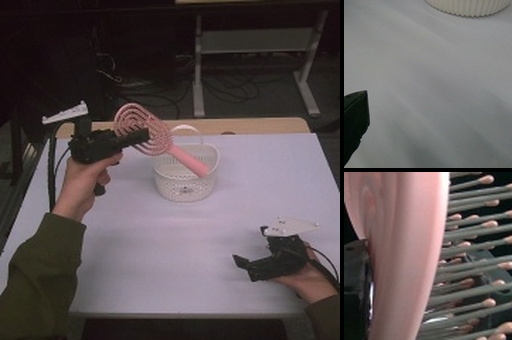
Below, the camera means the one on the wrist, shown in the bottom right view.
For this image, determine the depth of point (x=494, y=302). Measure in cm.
8.4
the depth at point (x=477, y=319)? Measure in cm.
8.3
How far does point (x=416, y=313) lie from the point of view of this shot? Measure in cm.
6.1
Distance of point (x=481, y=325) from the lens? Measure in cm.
8.4
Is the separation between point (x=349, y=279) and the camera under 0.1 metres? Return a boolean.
True
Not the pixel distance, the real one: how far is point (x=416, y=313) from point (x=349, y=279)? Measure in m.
0.027
